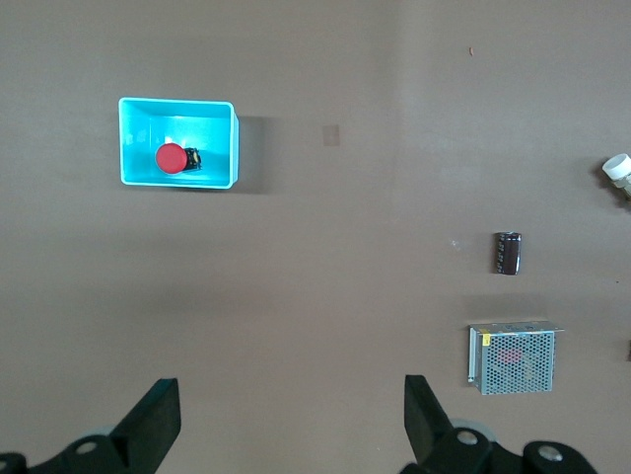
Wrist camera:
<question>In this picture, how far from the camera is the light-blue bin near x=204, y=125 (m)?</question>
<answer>about 0.551 meters</answer>
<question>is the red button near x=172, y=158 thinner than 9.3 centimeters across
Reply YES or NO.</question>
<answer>YES</answer>
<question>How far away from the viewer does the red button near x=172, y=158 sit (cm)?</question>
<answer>about 48.1 centimeters</answer>
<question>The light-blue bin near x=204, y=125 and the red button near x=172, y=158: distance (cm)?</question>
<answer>about 9.6 centimeters</answer>
